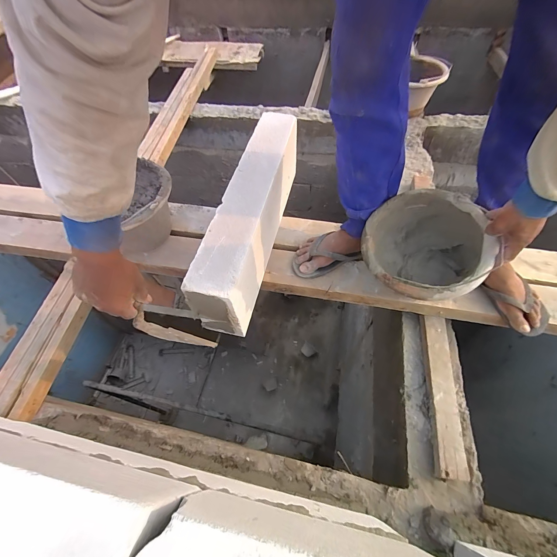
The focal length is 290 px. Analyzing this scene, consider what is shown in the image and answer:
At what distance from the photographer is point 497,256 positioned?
0.539 meters

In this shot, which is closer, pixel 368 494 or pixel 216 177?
pixel 368 494

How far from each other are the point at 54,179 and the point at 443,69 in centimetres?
140.8

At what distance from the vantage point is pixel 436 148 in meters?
1.283

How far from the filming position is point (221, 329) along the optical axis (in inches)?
26.89

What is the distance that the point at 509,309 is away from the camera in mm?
667

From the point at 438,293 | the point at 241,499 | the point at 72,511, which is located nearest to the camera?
the point at 72,511

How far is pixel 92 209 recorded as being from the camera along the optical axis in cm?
34.6

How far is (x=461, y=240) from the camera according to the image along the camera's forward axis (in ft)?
2.209

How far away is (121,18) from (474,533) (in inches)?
33.89

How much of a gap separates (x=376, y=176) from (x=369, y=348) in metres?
0.766

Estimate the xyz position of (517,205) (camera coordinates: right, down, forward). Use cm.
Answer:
(37.9, -11.6, 46.4)

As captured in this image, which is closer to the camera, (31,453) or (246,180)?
(31,453)

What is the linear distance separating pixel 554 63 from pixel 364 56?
264mm

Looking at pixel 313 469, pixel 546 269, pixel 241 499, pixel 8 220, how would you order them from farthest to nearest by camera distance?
pixel 8 220 > pixel 546 269 > pixel 313 469 > pixel 241 499

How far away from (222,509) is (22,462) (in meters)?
0.288

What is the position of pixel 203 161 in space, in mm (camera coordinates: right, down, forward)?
(-405, -632, 1579)

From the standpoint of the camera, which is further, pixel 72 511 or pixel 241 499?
pixel 241 499

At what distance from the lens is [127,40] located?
237 mm

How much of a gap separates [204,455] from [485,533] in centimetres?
55.6

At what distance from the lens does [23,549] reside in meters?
0.244

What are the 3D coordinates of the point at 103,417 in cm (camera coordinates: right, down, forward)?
(-42.0, 33.4, 70.2)

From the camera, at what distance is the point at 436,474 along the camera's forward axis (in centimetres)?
59.9
